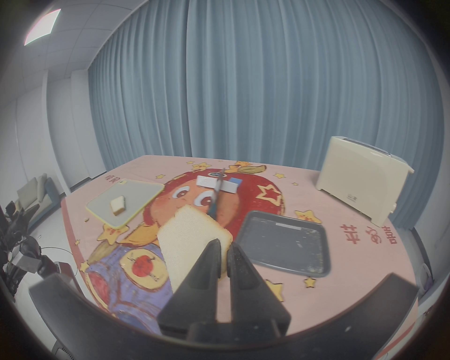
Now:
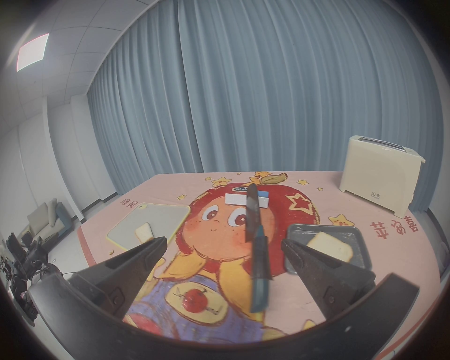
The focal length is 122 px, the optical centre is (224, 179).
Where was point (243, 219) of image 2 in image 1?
[209, 201]
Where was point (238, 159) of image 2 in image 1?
[228, 149]
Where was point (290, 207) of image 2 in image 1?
[257, 196]
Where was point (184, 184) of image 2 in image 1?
[166, 165]
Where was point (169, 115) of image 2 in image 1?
[165, 98]
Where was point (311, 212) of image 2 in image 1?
[277, 203]
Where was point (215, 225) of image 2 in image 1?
[181, 203]
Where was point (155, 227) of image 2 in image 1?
[129, 200]
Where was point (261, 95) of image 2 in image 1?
[257, 89]
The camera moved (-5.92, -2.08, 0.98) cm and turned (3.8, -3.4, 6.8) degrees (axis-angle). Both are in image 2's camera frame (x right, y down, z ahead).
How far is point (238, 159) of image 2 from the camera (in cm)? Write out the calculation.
Match in image 1: (228, 149)
Lens distortion: small
With the camera's turn undone = (228, 149) rotated by (-3.8, 3.4, -6.8) degrees = (232, 157)
Disparity in x = 232 - 238 = -6 px, too small to triangulate
Depth by eye ~ 108.4 cm
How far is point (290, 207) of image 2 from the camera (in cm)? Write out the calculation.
Match in image 1: (257, 196)
Lens distortion: too large to triangulate
Depth by eye ~ 28.4 cm
